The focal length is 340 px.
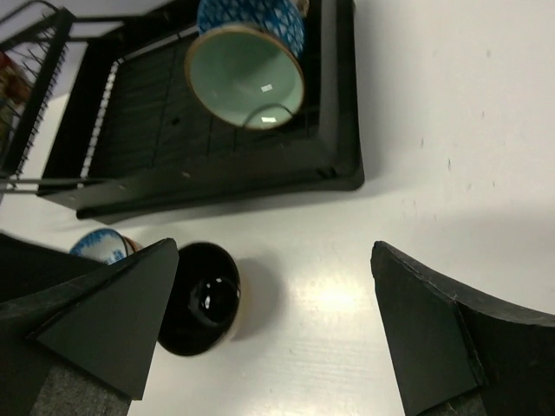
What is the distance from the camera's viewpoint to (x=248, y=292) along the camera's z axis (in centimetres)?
38.2

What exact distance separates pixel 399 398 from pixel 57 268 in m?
0.289

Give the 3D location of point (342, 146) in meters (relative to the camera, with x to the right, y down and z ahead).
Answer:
(0.058, -0.060, 0.342)

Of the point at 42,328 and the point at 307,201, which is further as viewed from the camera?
the point at 307,201

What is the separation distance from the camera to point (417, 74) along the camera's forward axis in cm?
38.5

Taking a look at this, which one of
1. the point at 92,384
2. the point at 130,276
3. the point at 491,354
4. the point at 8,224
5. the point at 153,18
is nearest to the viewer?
the point at 491,354

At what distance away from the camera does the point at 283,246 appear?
38.3 centimetres

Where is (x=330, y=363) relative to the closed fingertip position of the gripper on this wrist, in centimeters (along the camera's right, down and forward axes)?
(4.9, 12.9, 16.9)

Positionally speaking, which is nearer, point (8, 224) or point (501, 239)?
point (501, 239)

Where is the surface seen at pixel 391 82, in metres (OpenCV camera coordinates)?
(0.125, -0.144, 0.396)

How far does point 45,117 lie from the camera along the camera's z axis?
74.7 cm

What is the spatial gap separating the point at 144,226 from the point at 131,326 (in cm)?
41.3

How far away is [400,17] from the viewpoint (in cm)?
42.3

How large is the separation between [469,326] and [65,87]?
839 mm

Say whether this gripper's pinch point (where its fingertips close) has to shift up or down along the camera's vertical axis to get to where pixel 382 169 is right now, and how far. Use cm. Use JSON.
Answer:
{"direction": "up", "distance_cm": 5.8}

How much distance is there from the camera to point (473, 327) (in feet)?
0.224

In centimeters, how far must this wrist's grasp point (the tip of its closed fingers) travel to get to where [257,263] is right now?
24.6

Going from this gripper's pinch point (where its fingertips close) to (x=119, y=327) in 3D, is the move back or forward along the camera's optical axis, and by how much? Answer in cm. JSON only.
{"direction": "back", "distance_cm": 5.0}

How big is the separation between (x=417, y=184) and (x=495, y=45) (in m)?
0.174

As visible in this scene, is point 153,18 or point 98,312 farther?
point 153,18

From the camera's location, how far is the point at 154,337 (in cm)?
12.6

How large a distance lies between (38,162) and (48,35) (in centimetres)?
27.8

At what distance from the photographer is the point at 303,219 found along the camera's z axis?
1.259 ft

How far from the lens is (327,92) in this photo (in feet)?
1.013

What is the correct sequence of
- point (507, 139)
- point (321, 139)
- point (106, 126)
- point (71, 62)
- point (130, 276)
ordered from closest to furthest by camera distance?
point (130, 276)
point (321, 139)
point (507, 139)
point (106, 126)
point (71, 62)

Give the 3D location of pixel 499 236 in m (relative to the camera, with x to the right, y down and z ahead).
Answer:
(0.187, 0.026, 0.294)

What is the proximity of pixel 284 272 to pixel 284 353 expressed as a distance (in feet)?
0.267
